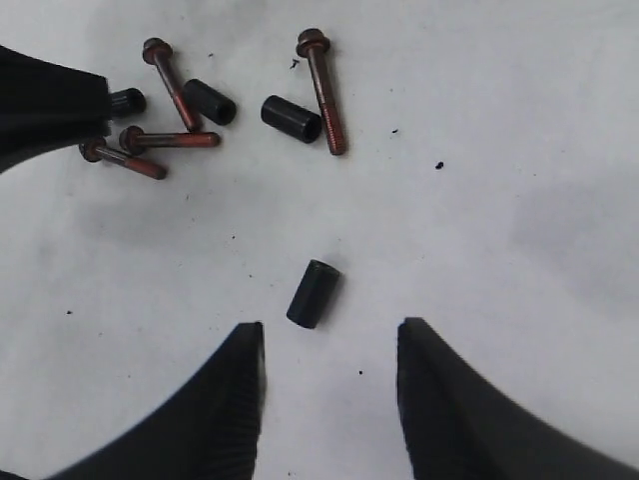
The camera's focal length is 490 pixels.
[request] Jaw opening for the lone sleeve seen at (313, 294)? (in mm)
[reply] ~21 mm
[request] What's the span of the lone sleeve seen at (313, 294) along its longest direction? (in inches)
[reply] ~1.4 in
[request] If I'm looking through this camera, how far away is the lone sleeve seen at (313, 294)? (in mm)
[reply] ~260 mm
